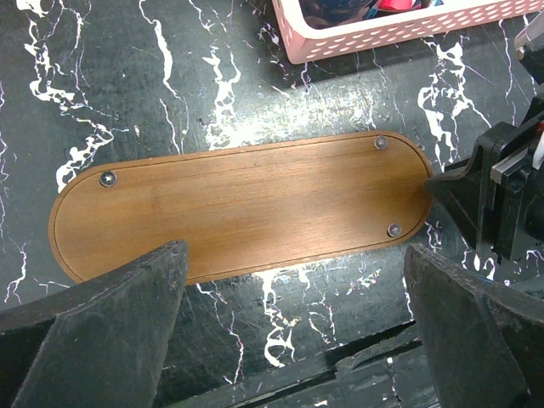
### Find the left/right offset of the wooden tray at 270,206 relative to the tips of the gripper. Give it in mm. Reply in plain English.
Measured sideways from the fingers, the position of the wooden tray at 270,206 is 21 mm left.

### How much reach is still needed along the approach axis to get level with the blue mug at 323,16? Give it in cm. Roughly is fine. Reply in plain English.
The gripper's remaining advance to be level with the blue mug at 323,16 is 25 cm.

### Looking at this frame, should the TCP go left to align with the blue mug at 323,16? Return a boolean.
False

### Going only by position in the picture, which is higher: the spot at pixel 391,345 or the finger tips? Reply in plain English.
In the picture, the finger tips appear higher than the spot at pixel 391,345.

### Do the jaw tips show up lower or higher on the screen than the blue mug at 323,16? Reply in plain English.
In the image, the jaw tips appear lower than the blue mug at 323,16.

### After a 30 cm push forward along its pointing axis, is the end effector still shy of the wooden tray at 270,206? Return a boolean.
False

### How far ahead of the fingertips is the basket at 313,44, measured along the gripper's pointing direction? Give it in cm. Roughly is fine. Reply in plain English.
The forward distance from the fingertips along the gripper's axis to the basket at 313,44 is 17 cm.

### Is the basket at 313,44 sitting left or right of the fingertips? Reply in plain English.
With the gripper as reference, the basket at 313,44 sits to the right.

